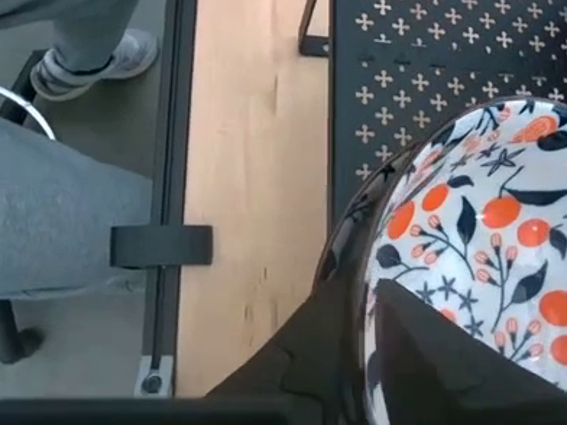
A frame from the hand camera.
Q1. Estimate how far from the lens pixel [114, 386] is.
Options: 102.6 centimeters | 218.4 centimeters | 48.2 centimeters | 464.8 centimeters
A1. 102.6 centimeters

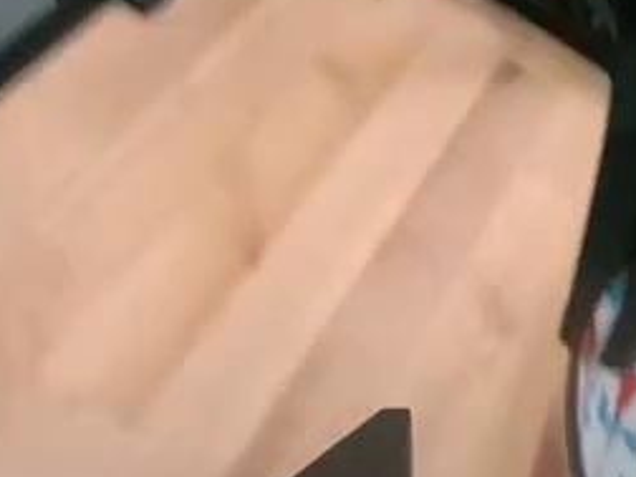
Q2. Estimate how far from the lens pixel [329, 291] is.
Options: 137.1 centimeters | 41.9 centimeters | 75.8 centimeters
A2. 41.9 centimeters

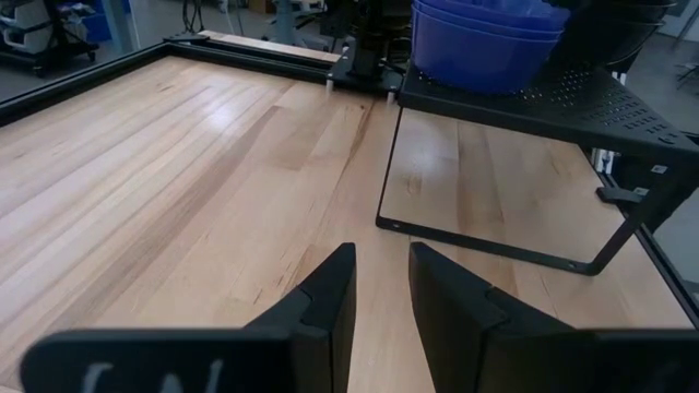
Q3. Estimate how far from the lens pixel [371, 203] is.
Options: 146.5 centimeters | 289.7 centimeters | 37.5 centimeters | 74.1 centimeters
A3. 37.5 centimeters

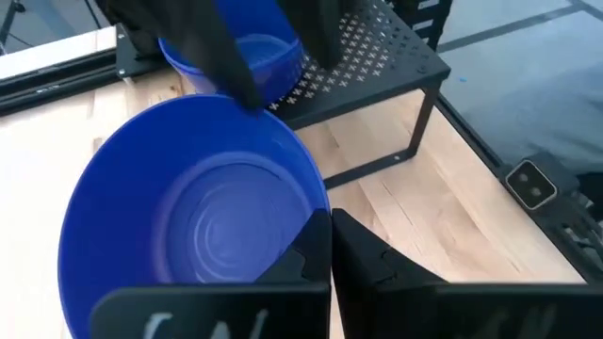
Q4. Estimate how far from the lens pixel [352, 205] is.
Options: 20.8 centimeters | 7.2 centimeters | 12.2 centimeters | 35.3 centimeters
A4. 35.3 centimeters

